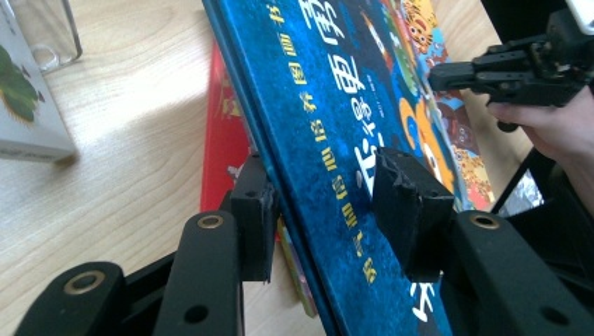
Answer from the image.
From where the picture was taken, the surface at [307, 38] is about one hundred twenty-five millimetres away.
From where the picture was taken, the surface at [108, 105] is about two hundred one millimetres away.
Comparing how far the surface at [194, 135] and the surface at [465, 129] are from the camera, the nearer is the surface at [194, 135].
The z-distance from the camera to the surface at [399, 223] is eighty-six millimetres.
The segment joining the surface at [28, 266] and the surface at [399, 223] has a length of two hundred four millimetres.
The estimated depth of the surface at [28, 266] from the camera is one hundred seventy-one millimetres.
The surface at [160, 158] lies at roughly two hundred eleven millimetres from the camera.
